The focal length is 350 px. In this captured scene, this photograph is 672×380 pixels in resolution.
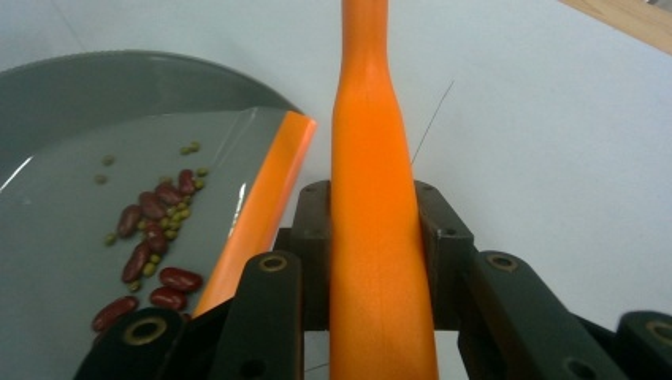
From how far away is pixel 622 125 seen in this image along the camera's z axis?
19.5 cm

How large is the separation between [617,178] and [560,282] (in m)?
0.073

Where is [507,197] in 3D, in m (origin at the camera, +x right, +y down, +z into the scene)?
(0.085, 0.004, 0.169)

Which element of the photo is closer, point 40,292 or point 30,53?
point 40,292

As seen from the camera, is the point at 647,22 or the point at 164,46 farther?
the point at 647,22

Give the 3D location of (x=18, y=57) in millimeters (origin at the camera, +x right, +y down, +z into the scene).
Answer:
(-198, -83, 214)

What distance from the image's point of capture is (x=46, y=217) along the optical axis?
6.27 inches

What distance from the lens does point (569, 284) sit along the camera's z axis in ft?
0.482

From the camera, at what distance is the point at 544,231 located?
0.160 m

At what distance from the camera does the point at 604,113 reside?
0.656ft

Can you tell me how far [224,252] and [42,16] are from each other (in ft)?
0.766

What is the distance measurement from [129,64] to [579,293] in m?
0.242

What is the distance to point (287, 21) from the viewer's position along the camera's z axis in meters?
0.240

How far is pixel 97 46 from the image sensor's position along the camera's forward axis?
22.2 centimetres

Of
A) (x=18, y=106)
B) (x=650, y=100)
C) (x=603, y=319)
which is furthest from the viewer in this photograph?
(x=650, y=100)

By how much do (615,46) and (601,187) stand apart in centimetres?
12.6

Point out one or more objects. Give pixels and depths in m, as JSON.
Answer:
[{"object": "orange handle", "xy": [373, 197], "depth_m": 0.090}]

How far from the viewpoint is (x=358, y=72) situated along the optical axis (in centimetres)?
12.3
